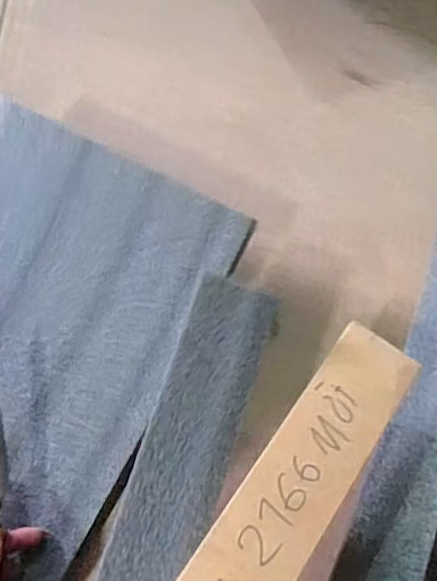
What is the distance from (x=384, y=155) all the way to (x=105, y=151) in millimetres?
329

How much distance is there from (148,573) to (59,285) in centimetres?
29.3

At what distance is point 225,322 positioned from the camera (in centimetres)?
53.6

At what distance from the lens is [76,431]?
59.6 cm

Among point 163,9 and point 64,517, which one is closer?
point 64,517

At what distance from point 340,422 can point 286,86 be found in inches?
18.31

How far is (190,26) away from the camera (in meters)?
0.856

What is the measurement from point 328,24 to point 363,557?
0.651 meters

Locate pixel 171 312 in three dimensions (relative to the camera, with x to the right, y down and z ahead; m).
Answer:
(-0.046, 0.023, 0.620)

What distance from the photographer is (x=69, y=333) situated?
625mm

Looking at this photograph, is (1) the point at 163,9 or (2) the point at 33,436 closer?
(2) the point at 33,436

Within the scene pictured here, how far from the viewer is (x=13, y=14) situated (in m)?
0.858

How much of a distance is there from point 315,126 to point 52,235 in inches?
13.69

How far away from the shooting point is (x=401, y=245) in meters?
0.724

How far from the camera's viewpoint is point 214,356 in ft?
1.733

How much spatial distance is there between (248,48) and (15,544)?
638 mm

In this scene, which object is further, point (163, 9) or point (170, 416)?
point (163, 9)

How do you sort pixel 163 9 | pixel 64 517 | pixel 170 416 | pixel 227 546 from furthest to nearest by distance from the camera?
pixel 163 9
pixel 64 517
pixel 170 416
pixel 227 546

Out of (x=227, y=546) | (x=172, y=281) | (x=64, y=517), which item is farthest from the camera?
(x=172, y=281)

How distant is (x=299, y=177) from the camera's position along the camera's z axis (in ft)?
2.499

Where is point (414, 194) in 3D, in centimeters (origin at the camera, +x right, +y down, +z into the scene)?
(22.2, -10.6, 75.4)

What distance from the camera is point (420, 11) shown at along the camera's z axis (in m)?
0.869

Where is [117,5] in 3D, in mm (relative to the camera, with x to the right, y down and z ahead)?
(-131, -362, 869)
